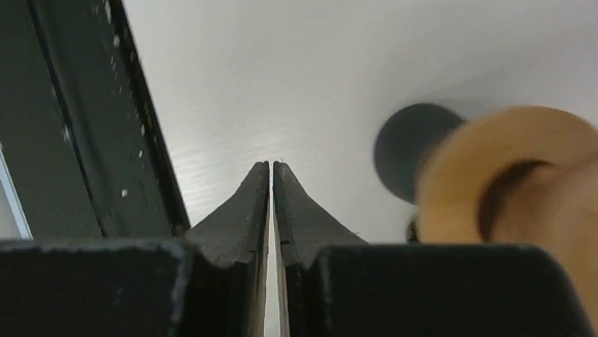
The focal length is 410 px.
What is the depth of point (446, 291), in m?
0.031
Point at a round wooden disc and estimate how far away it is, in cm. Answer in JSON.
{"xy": [515, 135], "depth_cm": 21.9}
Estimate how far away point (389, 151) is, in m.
0.359
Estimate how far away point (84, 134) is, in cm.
34.1
